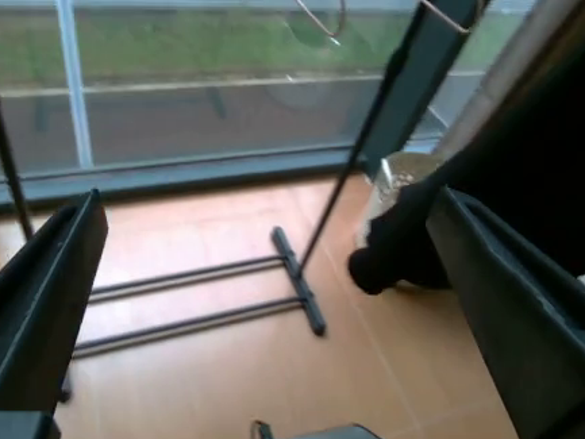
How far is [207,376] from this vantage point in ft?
3.976

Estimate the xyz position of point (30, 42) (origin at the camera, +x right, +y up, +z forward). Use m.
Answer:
(-0.671, 0.456, 1.051)

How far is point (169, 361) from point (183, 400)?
0.380ft

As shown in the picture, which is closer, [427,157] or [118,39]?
[118,39]

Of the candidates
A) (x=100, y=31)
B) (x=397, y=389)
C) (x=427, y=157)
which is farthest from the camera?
(x=427, y=157)

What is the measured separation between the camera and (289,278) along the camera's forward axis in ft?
4.866

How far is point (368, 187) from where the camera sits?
1878mm

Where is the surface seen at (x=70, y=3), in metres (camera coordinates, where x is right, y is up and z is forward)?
(-0.546, 0.536, 1.024)

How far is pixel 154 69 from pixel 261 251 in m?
0.680

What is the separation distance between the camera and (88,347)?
45.59 inches

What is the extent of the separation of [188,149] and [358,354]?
90.3 cm

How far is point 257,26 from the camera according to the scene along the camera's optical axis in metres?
1.292

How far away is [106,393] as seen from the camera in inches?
43.64

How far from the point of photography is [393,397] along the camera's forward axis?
4.333 feet

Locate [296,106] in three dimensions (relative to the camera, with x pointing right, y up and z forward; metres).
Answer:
(0.009, 0.413, 1.612)

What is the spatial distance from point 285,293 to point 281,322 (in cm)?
10.3

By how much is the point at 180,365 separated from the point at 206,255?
1.226 feet

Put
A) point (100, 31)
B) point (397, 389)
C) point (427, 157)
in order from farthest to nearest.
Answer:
1. point (427, 157)
2. point (397, 389)
3. point (100, 31)

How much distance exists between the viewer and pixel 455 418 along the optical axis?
4.377ft

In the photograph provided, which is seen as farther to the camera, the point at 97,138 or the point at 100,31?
the point at 97,138

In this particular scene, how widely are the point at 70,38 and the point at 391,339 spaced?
128.3 centimetres

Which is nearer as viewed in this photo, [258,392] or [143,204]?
[258,392]

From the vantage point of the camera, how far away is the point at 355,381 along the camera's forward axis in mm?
1322
